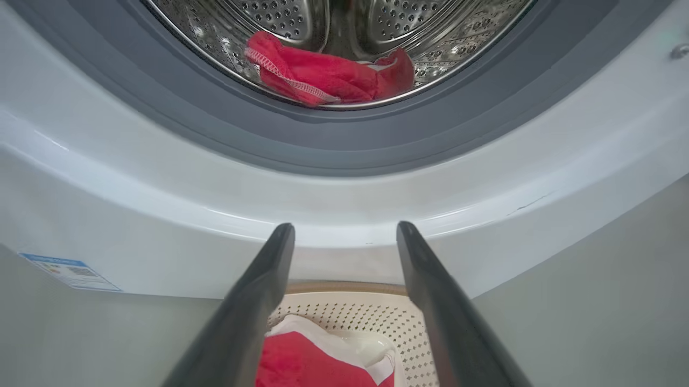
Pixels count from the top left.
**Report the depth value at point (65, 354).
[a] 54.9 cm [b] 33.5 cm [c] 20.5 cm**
[b]

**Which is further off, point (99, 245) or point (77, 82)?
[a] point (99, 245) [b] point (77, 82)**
[a]

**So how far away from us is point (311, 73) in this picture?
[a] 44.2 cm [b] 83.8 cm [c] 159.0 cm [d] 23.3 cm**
[d]

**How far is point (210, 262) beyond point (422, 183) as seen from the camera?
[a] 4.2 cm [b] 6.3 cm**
[b]

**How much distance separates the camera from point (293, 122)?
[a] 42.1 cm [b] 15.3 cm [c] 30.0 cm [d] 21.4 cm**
[d]

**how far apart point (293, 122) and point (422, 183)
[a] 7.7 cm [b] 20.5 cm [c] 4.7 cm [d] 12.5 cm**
[d]

